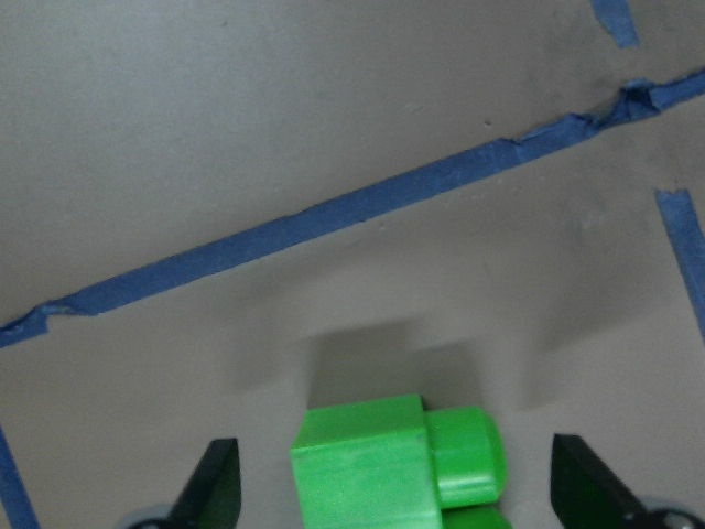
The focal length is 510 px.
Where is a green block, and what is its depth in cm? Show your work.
Location: (382, 463)
Opposite edges: (292, 462), (503, 462)
Span in the image = 503 - 292 = 211 px
True span ~ 5.8 cm
Distance = focal length * true span / span in the image = 510 * 5.8 / 211 = 14.0 cm
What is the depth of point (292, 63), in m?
0.166
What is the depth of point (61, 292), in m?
0.176
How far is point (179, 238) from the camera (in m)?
0.172
